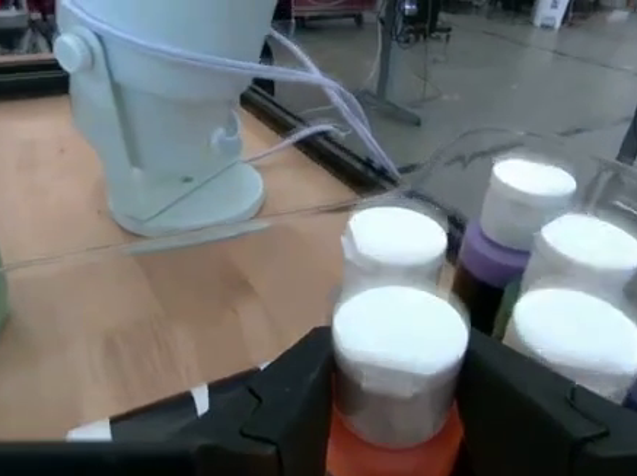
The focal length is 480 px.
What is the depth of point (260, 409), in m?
0.067
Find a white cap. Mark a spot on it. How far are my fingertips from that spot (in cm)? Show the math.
Where the fingertips would meet: pixel (390, 345), depth: about 10.9 cm
White cap: pixel (532, 188), depth: about 14.4 cm
Forward = object depth - fingertip depth = 14.4 - 10.9 = 3.5 cm
Right of the fingertips: about 4.7 cm
Down from the fingertips: about -4.2 cm
Distance = sqrt(forward^2 + right^2 + down^2) = sqrt(3.5^2 + 4.7^2 + (-4.2)^2) = 7.2 cm
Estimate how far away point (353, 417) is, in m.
0.096
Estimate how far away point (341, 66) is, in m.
3.215
